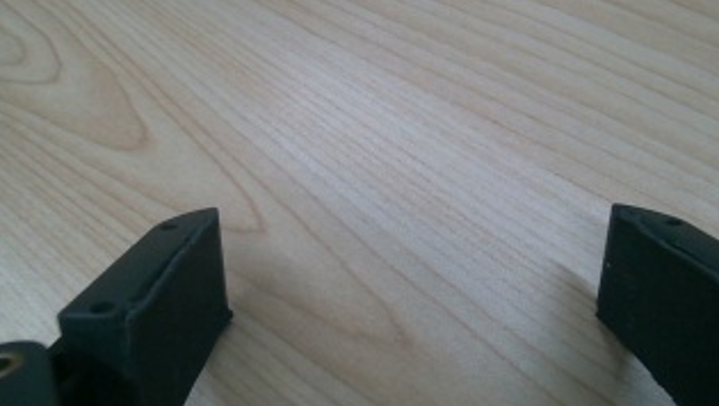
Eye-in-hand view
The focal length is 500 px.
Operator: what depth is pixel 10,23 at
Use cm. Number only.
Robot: 14.8
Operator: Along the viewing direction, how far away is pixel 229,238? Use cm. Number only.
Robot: 11.2
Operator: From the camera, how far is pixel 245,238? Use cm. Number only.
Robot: 11.2
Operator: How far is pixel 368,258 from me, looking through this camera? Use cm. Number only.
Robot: 10.9
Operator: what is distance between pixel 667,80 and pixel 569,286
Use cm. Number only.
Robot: 6.9
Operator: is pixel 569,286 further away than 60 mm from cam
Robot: yes
